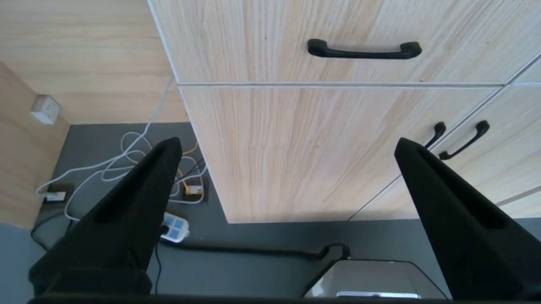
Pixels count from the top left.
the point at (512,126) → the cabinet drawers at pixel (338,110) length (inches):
12.9
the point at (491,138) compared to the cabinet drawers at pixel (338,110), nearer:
cabinet drawers at pixel (338,110)
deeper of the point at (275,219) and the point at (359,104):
point at (275,219)
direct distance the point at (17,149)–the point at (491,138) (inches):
51.3
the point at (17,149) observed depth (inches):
36.5
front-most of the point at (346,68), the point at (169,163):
point at (169,163)
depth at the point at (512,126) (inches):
19.8
